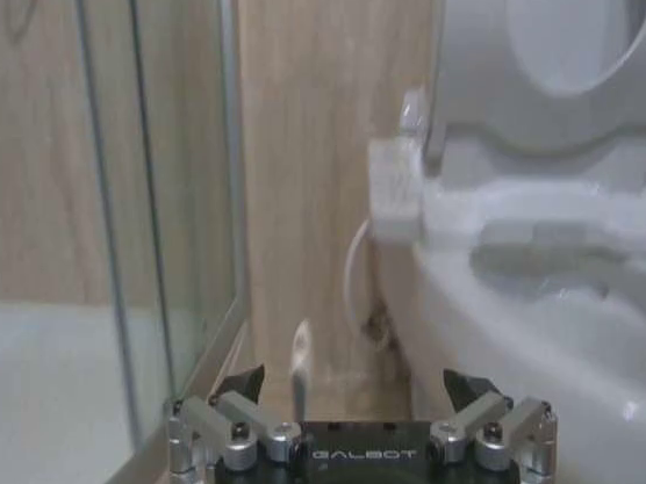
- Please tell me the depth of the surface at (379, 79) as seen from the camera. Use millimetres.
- 913 mm.
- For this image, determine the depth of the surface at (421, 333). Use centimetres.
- The depth is 55.4 cm.
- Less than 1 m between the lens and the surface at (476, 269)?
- yes
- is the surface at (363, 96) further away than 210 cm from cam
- no
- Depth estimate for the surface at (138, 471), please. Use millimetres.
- 589 mm from the camera.
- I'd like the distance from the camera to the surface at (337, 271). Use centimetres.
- The camera is 100.0 cm from the surface at (337, 271).
